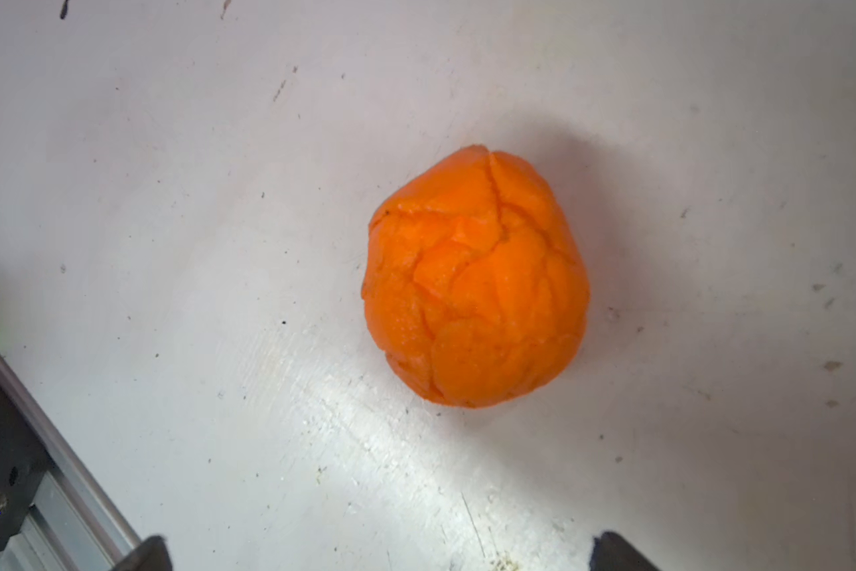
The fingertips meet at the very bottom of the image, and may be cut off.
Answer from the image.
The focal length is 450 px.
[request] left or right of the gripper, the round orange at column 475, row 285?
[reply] Right.
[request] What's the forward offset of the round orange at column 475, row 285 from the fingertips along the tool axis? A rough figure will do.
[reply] Approx. 0.04 m.
